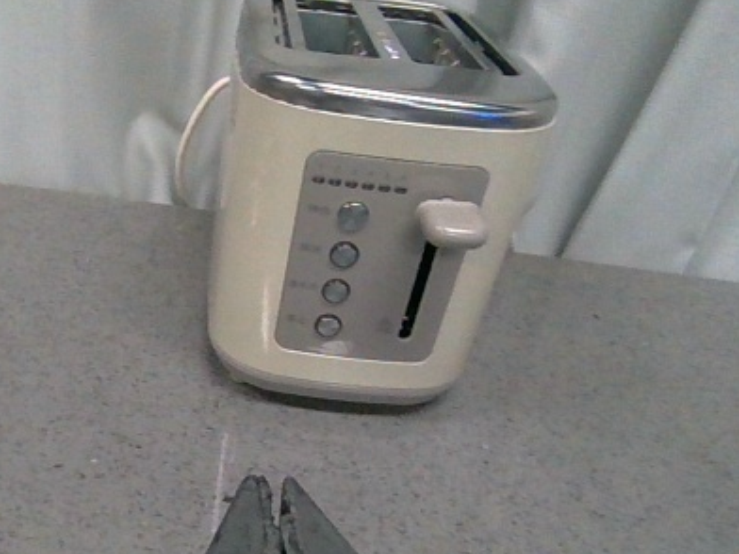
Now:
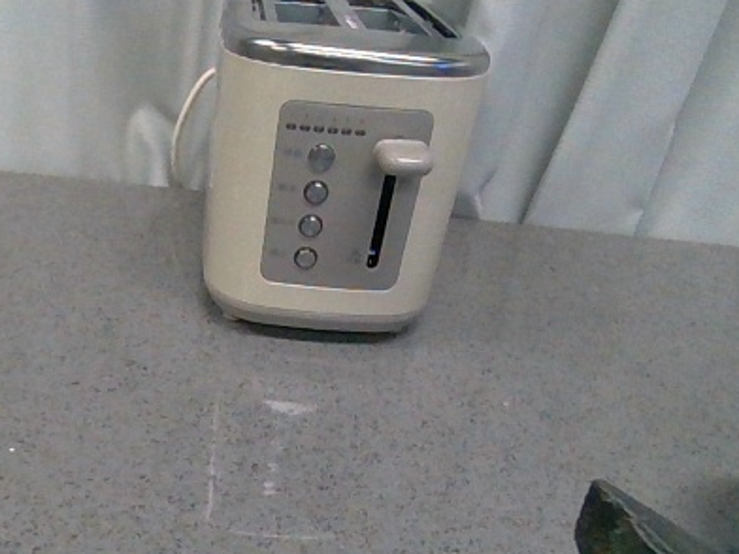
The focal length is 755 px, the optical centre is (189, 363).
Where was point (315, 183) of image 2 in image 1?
[344, 245]
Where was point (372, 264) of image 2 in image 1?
[404, 335]
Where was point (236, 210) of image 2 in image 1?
[249, 268]
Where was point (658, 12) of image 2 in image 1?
[735, 32]
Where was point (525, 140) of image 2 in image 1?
[569, 168]
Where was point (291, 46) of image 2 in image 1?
[320, 86]
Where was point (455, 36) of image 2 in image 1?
[514, 72]
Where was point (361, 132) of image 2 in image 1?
[401, 190]
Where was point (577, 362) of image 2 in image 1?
[630, 442]
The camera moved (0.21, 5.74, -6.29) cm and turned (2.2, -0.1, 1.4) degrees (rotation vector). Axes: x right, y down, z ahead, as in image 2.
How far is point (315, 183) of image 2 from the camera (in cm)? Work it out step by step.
In image 1: (344, 245)
Lens distortion: small
Corrected for the turn = (344, 245) rotated by (-2.2, 0.1, -1.4) degrees = (342, 271)
Parallax in y = 271 - 183 = 88 px
Pixels from centre = 271 - 363 = -92 px
Depth = (focal length · move down - pixels from centre · move ahead) / parallax = (755 · 5.74 - (-92) · (-6.29)) / 88 = (4333.7 - 578.68) / 88 = 3755.02 / 88 = 42.7 cm
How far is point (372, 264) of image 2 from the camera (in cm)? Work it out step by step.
In image 1: (404, 335)
Lens distortion: small
Corrected for the turn = (404, 335) rotated by (-2.2, 0.1, -1.4) degrees = (405, 359)
Parallax in y = 359 - 264 = 95 px
Pixels from centre = 359 - 363 = -4 px
Depth = (focal length · move down - pixels from centre · move ahead) / parallax = (755 · 5.74 - (-4) · (-6.29)) / 95 = (4333.7 - 25.16) / 95 = 4308.54 / 95 = 45.4 cm
